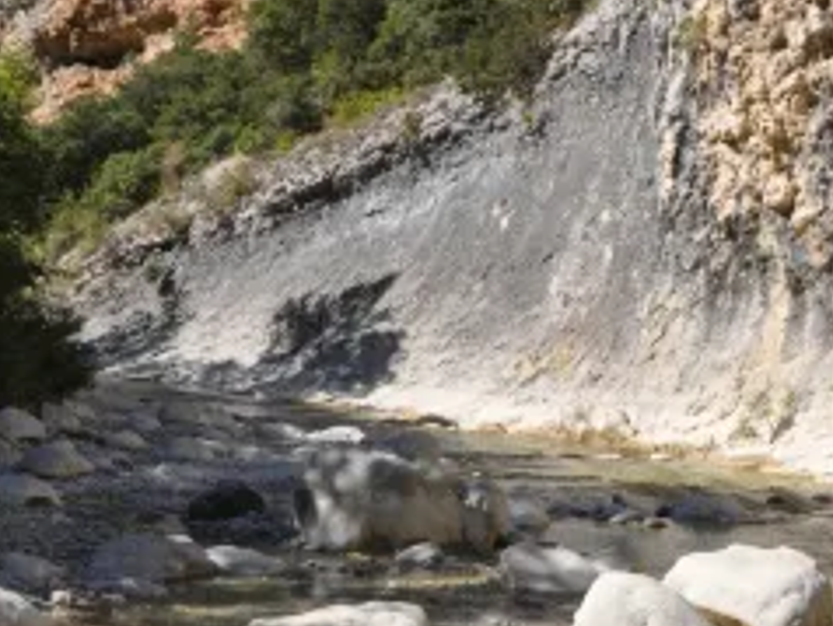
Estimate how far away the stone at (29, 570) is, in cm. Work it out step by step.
Edge pixels: (0, 562), (64, 584)
Physical span: about 40.2 cm
Span in the image = sqrt((64 - 0)^2 + (584 - 562)^2) = 68 px
Focal length: about 1380 px
Distance from the camera = focal length * physical span / span in the image = 1380 * 40.2 / 68 = 815.8 cm
